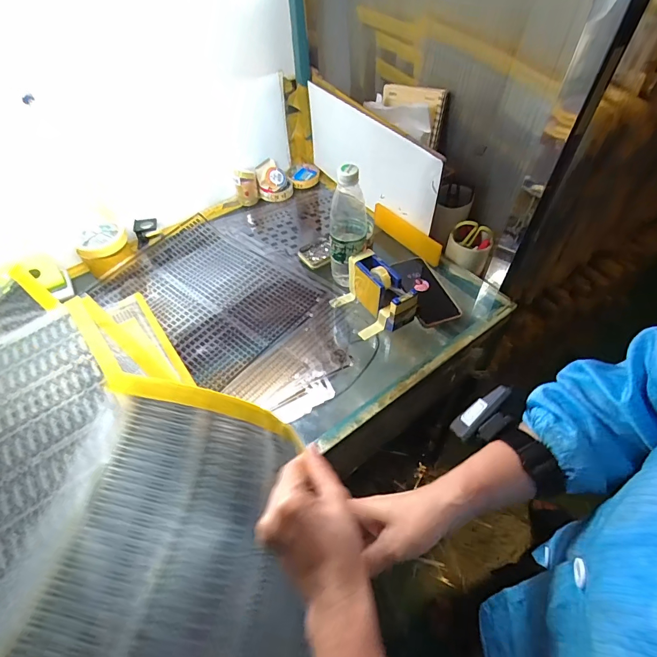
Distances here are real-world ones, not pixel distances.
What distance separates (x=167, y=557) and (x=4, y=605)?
171mm

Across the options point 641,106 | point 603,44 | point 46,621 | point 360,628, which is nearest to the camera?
point 360,628

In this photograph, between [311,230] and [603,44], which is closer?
[603,44]

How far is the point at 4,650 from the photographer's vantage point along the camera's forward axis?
0.384 metres

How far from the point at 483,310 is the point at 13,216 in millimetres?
1293

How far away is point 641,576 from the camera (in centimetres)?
21.7

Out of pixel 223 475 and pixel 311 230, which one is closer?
pixel 223 475

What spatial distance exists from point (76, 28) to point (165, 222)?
20.57 inches

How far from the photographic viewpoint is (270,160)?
954mm

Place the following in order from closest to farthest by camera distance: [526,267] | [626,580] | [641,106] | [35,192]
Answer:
1. [626,580]
2. [641,106]
3. [526,267]
4. [35,192]

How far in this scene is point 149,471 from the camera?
1.572 ft

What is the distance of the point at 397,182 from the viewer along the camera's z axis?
80.8cm

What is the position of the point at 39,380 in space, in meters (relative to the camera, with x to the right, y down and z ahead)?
(-0.448, 0.080, 0.593)

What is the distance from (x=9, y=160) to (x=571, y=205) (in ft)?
4.354

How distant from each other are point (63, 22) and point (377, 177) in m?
0.724

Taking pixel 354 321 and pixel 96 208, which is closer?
pixel 354 321

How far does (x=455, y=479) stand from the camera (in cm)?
34.2

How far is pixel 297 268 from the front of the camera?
77.6 cm

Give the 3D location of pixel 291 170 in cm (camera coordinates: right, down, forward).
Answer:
(-9.8, -41.6, 101.0)

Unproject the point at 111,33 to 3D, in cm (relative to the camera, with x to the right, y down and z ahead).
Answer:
(-45.5, -61.6, 79.9)

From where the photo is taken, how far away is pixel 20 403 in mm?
570

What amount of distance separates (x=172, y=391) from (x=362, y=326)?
338mm

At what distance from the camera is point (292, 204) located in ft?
3.070
